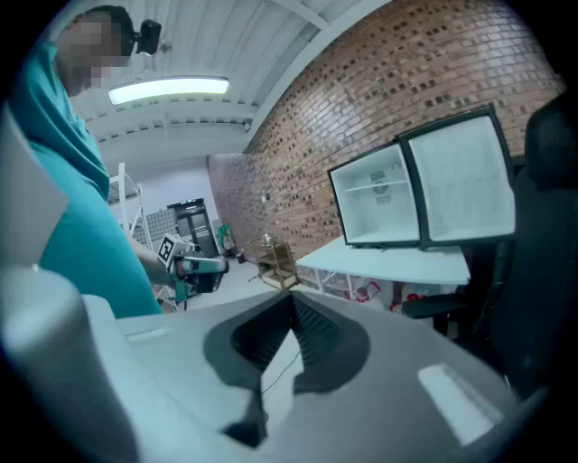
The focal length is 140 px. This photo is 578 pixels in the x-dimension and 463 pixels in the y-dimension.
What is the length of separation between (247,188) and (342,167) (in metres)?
2.23

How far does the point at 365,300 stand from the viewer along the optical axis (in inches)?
26.04

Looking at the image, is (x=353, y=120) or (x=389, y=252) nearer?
(x=389, y=252)

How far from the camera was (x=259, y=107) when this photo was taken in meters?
1.70

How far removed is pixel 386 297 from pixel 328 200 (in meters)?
0.88

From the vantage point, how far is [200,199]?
206.58 inches

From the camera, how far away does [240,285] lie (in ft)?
7.89

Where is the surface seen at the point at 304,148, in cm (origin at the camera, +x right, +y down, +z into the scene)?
(13.1, -76.4, 122.6)

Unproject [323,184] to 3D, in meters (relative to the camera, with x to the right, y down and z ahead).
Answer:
(0.291, -0.387, 1.182)

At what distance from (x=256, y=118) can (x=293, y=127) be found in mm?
943

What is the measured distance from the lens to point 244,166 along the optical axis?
7.995 ft

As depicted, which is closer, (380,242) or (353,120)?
(380,242)

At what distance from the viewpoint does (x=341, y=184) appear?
731 millimetres

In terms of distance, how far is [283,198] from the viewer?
5.659 ft

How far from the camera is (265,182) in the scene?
196.5 centimetres

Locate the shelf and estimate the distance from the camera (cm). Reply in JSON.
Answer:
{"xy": [392, 183], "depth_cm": 63.1}

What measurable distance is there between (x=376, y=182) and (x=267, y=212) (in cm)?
167.9

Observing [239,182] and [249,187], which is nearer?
[249,187]
